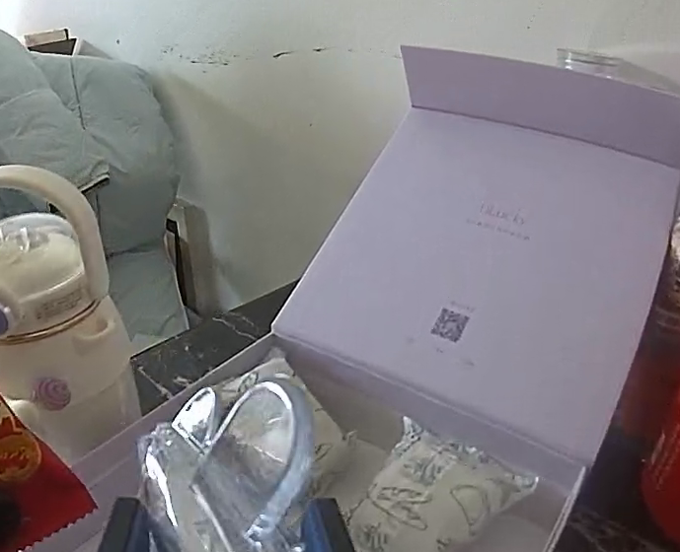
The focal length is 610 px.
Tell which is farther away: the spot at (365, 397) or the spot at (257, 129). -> The spot at (257, 129) is further away.
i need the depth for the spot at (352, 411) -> 38.8 cm.
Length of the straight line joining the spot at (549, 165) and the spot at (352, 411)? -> Straight line: 22.4 cm.
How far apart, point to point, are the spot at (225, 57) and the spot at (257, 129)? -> My estimate is 12.0 cm.
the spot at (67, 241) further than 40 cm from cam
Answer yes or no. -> no
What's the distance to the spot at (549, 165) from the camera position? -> I'd say 41.7 cm.
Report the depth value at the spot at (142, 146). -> About 91.1 cm from the camera.
